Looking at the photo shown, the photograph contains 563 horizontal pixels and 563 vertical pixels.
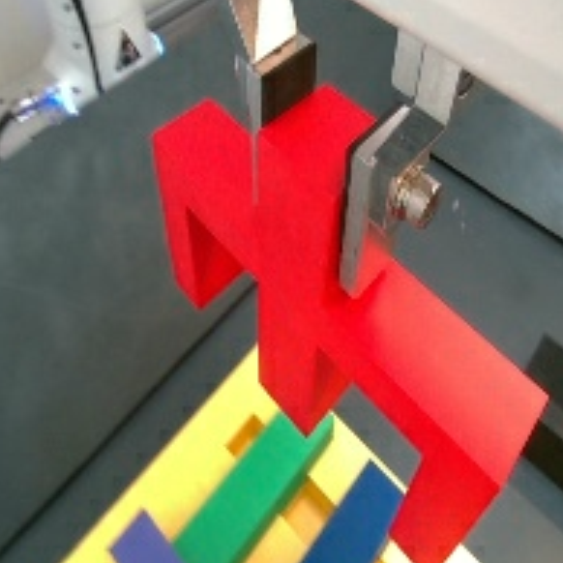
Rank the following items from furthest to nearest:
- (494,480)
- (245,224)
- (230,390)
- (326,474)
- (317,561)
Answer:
(230,390), (326,474), (317,561), (245,224), (494,480)

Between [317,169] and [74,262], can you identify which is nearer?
[317,169]

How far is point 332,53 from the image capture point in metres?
0.60

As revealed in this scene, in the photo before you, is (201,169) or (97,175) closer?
(201,169)

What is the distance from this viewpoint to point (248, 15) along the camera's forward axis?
0.13 m

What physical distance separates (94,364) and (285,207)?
34.9 cm

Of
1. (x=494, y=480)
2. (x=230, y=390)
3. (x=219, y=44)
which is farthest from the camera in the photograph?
(x=219, y=44)

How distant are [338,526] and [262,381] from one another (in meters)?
0.15

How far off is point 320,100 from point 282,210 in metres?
0.03

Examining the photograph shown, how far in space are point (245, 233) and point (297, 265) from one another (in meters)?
0.03

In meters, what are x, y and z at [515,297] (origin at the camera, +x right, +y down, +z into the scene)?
(0.270, 0.014, 0.518)

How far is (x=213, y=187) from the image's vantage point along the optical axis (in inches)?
6.90

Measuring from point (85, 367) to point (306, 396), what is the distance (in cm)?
31.3

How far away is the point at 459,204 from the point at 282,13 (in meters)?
0.52

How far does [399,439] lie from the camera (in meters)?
0.43

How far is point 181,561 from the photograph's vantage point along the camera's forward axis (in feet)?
0.95

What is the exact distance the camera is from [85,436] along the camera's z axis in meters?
0.42

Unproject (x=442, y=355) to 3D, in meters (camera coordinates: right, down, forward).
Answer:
(0.050, 0.017, 0.139)

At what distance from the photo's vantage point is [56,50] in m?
0.60

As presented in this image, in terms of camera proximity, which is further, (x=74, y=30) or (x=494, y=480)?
(x=74, y=30)

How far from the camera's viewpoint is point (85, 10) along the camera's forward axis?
1.746 feet

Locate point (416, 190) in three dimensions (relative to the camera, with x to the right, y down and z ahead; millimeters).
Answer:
(33, -17, 113)

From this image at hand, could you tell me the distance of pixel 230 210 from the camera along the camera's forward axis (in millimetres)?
169
